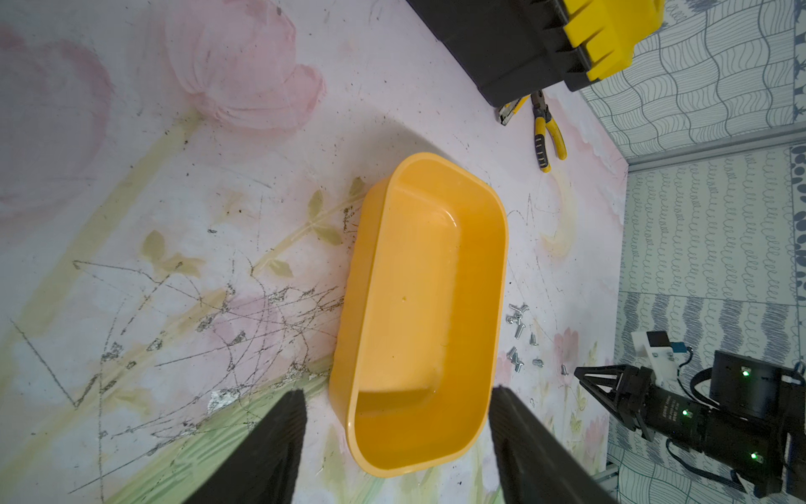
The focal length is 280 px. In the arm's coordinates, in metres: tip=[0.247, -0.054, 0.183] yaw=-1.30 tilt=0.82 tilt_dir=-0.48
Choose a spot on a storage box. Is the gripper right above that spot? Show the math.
Storage box: pixel (427, 305)
Going straight down, the gripper lands at: (278, 330)
Offset right in the picture ≈ 0.158 m
Offset up in the picture ≈ 0.009 m
Picture right, in the arm's axes = (cos(yaw), sin(yaw)) = (cos(-1.30), sin(-1.30)) = (0.267, -0.964)
Picture up, in the arm's axes = (-sin(yaw), cos(yaw)) = (0.964, 0.267)
Move = offset right * picture right + offset up * picture up = 0.158 * (0.267, -0.964) + 0.009 * (0.964, 0.267) = (0.051, -0.150) m
New position = tip + move = (0.247, -0.054) + (0.051, -0.150) = (0.298, -0.204) m
Distance to move = sqrt(0.051^2 + (-0.150)^2) = 0.158 m
Lined up (within 0.02 m)? 0.158 >= 0.02, so no
